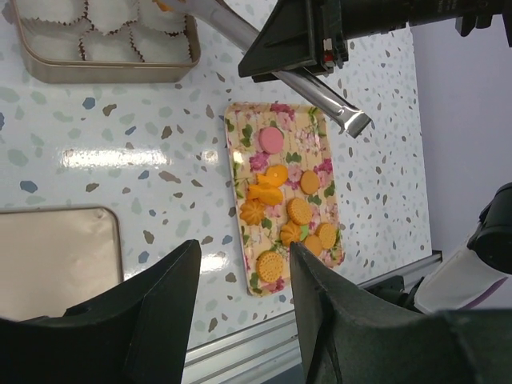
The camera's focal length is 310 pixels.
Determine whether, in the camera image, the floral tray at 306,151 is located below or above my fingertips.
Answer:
above
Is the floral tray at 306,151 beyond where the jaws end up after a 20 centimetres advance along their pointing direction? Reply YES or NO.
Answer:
YES
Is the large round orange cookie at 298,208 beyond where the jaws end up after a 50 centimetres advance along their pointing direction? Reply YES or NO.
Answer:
NO
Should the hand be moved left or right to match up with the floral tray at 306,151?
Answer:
right
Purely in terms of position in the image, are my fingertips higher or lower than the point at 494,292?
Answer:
higher
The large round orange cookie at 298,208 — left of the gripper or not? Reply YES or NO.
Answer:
NO
